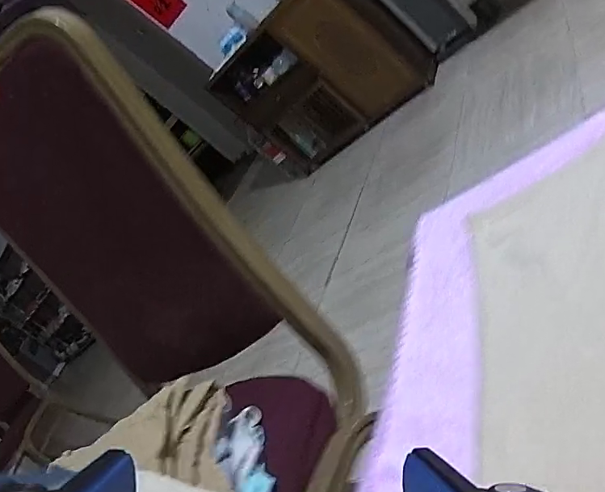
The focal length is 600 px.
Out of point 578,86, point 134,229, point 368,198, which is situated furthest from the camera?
point 368,198

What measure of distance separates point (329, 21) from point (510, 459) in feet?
7.133

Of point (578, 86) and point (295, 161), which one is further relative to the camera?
point (295, 161)

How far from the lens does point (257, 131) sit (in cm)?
282.4

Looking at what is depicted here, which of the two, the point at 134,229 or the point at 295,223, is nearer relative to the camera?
the point at 134,229

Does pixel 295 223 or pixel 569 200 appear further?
pixel 295 223

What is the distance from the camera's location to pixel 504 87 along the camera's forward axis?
1.781 meters

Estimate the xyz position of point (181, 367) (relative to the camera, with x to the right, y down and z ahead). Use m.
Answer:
(-0.154, 0.153, 0.746)

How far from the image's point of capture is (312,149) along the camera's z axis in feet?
9.164

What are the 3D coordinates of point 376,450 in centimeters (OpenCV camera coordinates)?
(6.4, 17.2, 48.8)

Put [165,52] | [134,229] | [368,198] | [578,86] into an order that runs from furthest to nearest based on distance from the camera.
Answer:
[165,52]
[368,198]
[578,86]
[134,229]

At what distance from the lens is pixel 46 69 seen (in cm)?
57.2

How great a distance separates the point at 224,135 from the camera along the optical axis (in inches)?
159.78

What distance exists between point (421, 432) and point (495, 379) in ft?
0.250

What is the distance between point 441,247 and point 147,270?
329 millimetres

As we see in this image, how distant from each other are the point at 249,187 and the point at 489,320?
10.785 feet

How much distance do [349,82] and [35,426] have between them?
200.3 centimetres

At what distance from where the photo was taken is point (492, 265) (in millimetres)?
537

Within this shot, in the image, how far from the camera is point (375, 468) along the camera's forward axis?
0.476 m

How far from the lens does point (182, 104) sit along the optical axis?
3931 mm

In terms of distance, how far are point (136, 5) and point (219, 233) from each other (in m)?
2.732

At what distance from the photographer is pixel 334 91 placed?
251.0cm

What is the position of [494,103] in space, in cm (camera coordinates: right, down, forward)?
(59.3, -45.2, 177.2)
